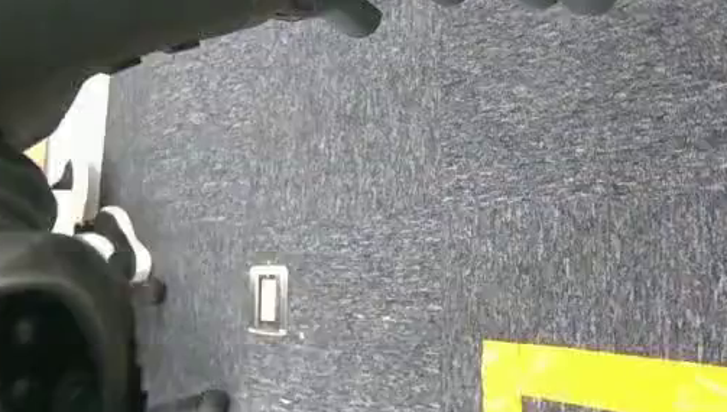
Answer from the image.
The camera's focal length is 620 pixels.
Relative to the camera, pixel <675, 324> sits at a depth of 525 mm.
Pixel <581, 269> sits 605 mm from the camera.
Pixel <632, 206> has a depth from the camera of 565 mm.
The estimated distance from pixel <632, 206> to pixel <675, 324> is 118 mm.
Measured point to point, pixel <87, 211> and pixel <184, 383> are 534 mm apart.
The distance from pixel <169, 242> to pixel <581, 269> is 937 mm.
Seen from the camera, pixel <184, 383> lies at a depth of 1244 mm.
